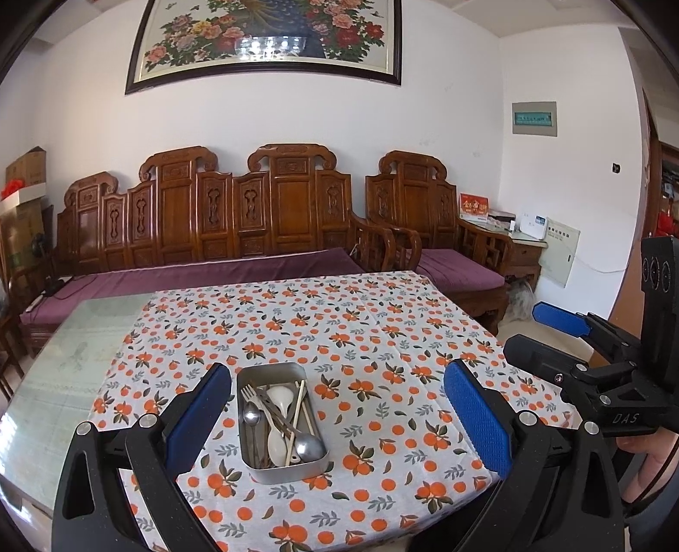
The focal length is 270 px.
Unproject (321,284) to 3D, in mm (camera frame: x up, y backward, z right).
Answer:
(-30, -892, -62)

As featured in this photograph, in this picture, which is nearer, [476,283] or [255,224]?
[476,283]

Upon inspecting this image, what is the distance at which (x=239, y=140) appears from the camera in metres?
1.347

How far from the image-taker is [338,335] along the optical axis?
635 mm

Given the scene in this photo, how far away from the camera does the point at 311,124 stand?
1423mm

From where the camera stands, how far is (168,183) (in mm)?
1259

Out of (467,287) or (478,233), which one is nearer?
(467,287)

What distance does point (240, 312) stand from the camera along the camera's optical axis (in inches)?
27.83

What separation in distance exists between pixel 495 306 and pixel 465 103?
153.2cm

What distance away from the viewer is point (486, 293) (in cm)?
126.5

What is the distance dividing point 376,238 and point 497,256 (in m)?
0.820

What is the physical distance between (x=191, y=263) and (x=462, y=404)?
1.570 metres

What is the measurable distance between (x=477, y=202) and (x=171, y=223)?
2.099 meters

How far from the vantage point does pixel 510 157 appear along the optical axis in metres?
1.722

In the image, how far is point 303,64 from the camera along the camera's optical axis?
48.80 inches

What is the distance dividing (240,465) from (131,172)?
5.724 ft

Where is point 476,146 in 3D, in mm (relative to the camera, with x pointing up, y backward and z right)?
(1037, -1722, 1080)

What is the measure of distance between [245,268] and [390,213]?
0.954 metres

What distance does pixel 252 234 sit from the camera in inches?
57.16

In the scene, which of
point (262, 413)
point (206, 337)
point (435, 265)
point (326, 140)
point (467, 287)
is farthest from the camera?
point (326, 140)

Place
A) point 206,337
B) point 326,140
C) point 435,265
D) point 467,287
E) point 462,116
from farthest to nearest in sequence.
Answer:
point 462,116 > point 326,140 > point 435,265 > point 467,287 > point 206,337

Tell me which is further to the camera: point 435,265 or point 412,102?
point 412,102

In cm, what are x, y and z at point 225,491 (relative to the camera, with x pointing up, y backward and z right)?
(-29.9, -25.4, -16.1)
